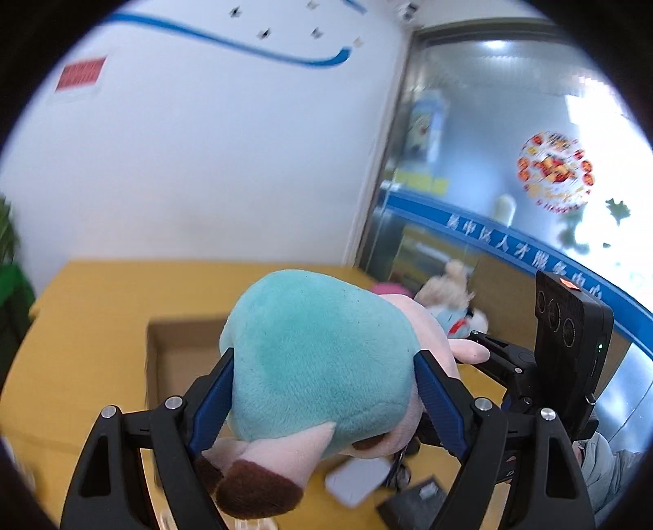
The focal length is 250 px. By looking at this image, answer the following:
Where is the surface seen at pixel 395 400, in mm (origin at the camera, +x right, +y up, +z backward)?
(29, -51, -96)

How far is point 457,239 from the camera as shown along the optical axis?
849 millimetres

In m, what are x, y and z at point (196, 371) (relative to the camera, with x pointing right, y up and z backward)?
(-0.246, -0.168, -0.402)

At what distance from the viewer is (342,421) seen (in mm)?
87

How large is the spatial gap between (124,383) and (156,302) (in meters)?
0.292

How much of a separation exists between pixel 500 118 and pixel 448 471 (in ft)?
3.551

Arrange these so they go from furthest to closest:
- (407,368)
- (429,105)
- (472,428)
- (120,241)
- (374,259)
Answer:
(374,259) > (429,105) > (120,241) > (407,368) > (472,428)

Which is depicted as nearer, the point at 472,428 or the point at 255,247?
the point at 472,428

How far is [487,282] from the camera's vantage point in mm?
752

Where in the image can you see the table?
(81,326)

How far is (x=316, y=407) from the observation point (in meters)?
0.086

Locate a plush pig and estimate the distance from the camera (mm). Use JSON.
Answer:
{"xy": [318, 367], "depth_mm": 91}

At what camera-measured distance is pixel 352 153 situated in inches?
39.96

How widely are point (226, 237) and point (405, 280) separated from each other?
2.573ft

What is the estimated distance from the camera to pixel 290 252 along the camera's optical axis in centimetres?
109.2

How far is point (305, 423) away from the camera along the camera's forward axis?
0.272ft

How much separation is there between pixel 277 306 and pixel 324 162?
3.331 ft

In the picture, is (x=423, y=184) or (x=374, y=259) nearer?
(x=423, y=184)

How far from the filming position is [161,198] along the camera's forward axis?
0.717 meters

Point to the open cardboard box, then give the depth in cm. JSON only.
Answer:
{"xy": [179, 359], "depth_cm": 41.3}
